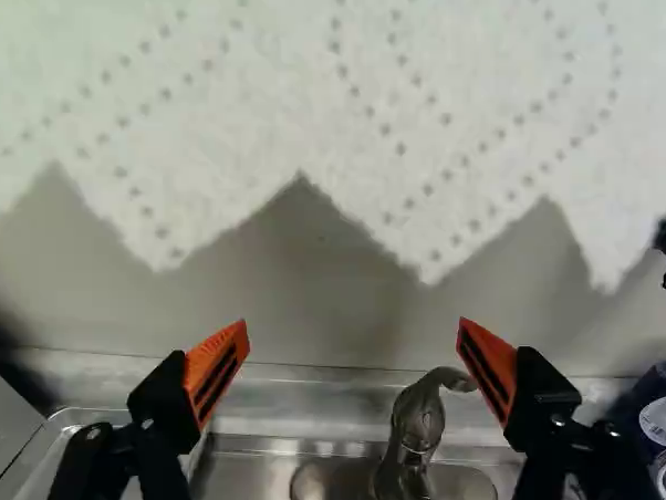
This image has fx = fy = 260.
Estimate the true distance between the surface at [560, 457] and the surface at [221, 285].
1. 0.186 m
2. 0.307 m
2. 0.307 m
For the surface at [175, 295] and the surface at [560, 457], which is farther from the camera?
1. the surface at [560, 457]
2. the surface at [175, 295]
2. the surface at [175, 295]
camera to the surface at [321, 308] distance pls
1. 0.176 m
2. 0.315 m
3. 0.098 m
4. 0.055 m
2. 0.315 m
